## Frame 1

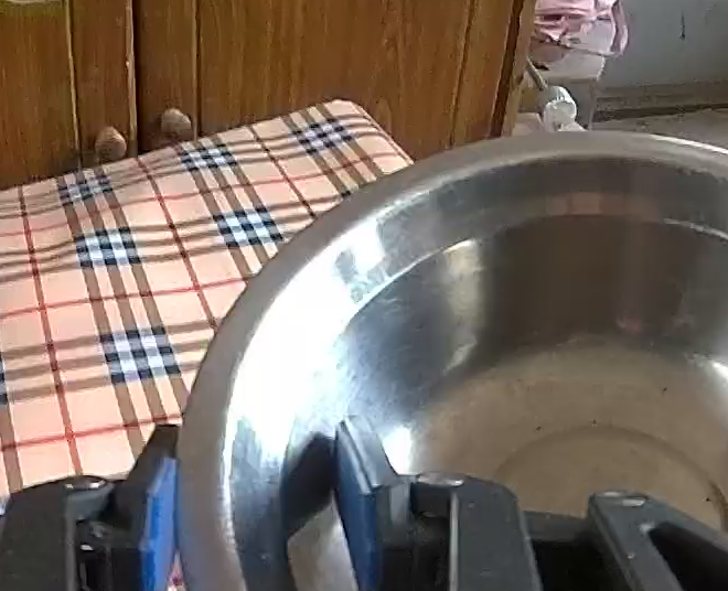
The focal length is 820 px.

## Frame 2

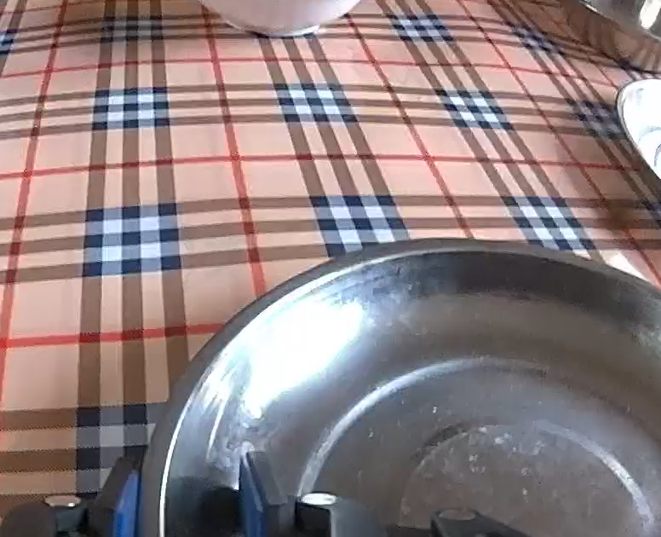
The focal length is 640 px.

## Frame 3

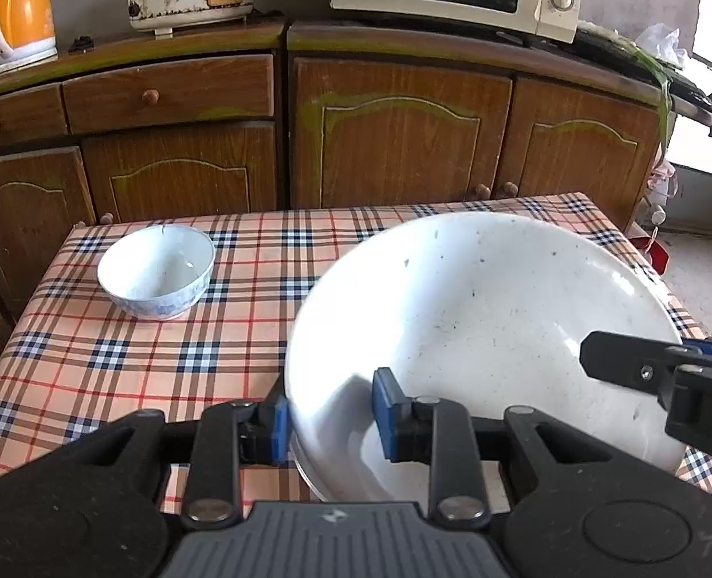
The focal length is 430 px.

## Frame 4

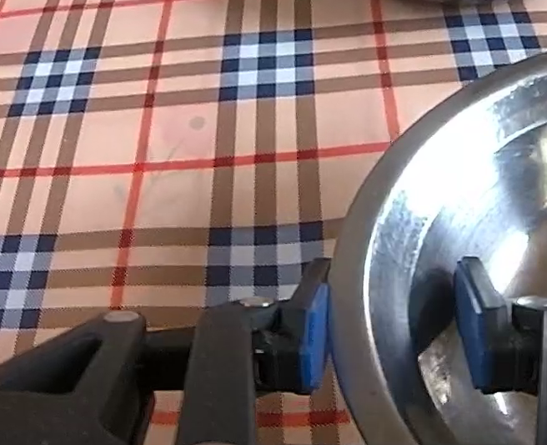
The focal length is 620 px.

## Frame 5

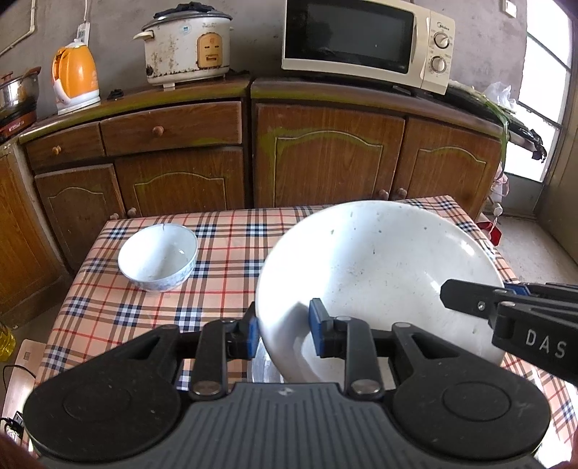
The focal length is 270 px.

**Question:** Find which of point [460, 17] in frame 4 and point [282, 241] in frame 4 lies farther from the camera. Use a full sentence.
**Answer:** Between point [460, 17] in frame 4 and point [282, 241] in frame 4, the one lying at greater depth is point [460, 17] in frame 4.

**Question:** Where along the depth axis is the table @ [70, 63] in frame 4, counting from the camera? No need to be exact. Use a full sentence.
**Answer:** The distance from the camera to the table @ [70, 63] in frame 4 is 0.28 meters.

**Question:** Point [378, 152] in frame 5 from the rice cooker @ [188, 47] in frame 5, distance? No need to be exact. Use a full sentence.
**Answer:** Taking depth into account, point [378, 152] in frame 5 and the rice cooker @ [188, 47] in frame 5 are 0.59 meters apart.

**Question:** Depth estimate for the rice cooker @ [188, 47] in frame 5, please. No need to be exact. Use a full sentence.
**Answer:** The camera's distance to the rice cooker @ [188, 47] in frame 5 comes out to 0.55 meters.

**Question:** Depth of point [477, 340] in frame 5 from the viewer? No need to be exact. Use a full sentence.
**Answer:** The estimated depth of point [477, 340] in frame 5 from the camera is 0.12 meters.

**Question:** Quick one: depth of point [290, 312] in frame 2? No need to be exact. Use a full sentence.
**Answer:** Point [290, 312] in frame 2 has a depth from the camera of 0.19 meters.

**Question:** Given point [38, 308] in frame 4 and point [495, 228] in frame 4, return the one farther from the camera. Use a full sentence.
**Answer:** Of point [38, 308] in frame 4 and point [495, 228] in frame 4, the more remote from the camera is point [38, 308] in frame 4.

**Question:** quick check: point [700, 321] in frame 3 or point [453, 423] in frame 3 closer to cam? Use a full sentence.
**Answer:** From the camera's viewpoint, the closer of point [700, 321] in frame 3 and point [453, 423] in frame 3 is point [453, 423] in frame 3.

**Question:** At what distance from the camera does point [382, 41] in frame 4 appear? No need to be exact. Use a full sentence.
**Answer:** The distance from the camera to point [382, 41] in frame 4 is 0.26 meters.

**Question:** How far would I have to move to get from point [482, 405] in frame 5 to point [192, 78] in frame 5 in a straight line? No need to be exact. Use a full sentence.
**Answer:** The distance separating point [482, 405] in frame 5 and point [192, 78] in frame 5 is roughly 0.83 meters.

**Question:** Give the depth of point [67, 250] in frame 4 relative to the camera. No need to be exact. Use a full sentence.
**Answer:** Point [67, 250] in frame 4 lies at roughly 0.23 meters from the camera.

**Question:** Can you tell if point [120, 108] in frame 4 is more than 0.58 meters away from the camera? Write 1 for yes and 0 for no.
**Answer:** 0

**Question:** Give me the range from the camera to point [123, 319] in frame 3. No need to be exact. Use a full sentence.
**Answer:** Judging by eye, point [123, 319] in frame 3 is 0.43 meters from the camera.

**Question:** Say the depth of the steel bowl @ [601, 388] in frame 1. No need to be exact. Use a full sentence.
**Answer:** Along the camera's viewing axis, the steel bowl @ [601, 388] in frame 1 is 0.20 meters out.

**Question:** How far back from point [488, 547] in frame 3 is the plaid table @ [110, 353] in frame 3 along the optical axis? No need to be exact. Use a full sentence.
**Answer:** Along the optical axis, the plaid table @ [110, 353] in frame 3 is offset behind point [488, 547] in frame 3 by 0.34 meters.

